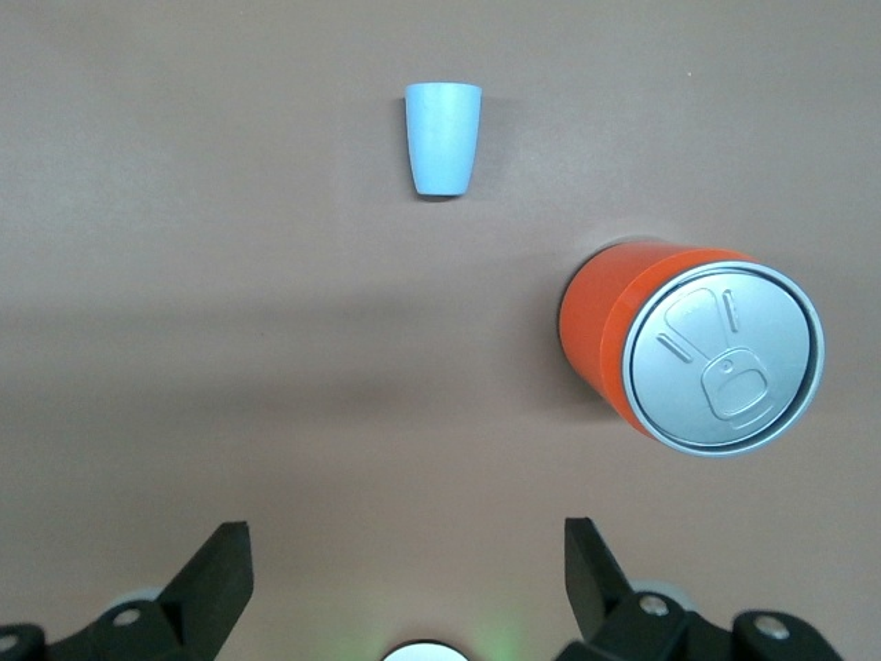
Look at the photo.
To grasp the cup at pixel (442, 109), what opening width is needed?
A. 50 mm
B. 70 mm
B. 70 mm
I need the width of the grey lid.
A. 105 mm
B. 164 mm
B. 164 mm
